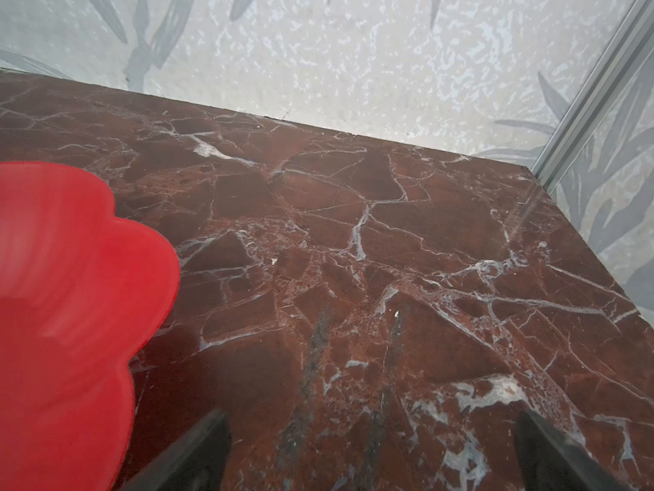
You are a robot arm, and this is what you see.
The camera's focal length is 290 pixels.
Query: What tool-frame translation puts the tip on the fruit bowl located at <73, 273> (centimeters)?
Result: left by 16.4 cm; up by 0.8 cm; forward by 8.1 cm
Query: Estimate how much forward motion is left before the fingertips draw even with the marble located at <398, 302>. Give it in centimeters.
Result: approx. 12.5 cm
Query: Compared with the jaws, is the marble located at <398, 302> on the left or the right?
Result: right
